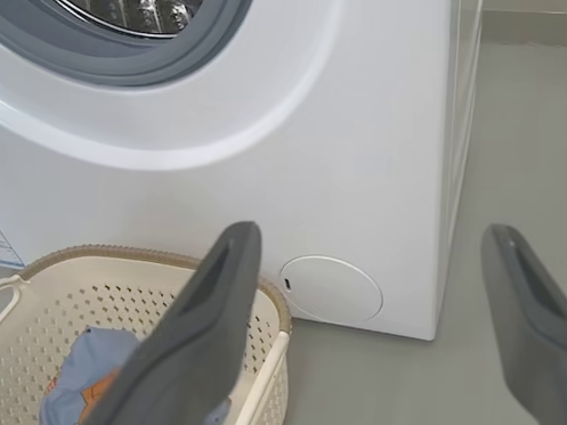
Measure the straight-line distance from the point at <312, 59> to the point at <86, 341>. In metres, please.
Best guess: 0.315 m.

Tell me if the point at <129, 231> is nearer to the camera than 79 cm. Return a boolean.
true

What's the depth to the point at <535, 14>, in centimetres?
Maybe 105.4 cm.

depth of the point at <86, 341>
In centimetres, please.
52.1 cm or so.

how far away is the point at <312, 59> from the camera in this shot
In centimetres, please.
Somewhere near 41.7 cm.

